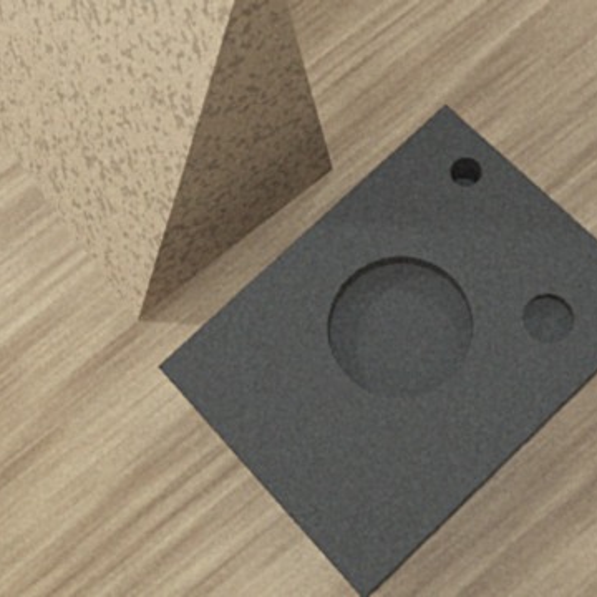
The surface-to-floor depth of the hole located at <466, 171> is 1.7 centimeters.
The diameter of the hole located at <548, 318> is 1.4 centimeters.
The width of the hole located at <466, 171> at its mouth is 1.0 centimeters.
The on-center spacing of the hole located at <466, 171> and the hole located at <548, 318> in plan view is 5.0 centimeters.
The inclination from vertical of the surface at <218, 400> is 90°.
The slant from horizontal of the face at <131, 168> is 57°.
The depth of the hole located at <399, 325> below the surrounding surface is 0.7 centimeters.
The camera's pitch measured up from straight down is 18°.
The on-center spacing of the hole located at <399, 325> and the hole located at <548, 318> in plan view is 4.2 centimeters.
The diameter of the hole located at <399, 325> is 4.2 centimeters.
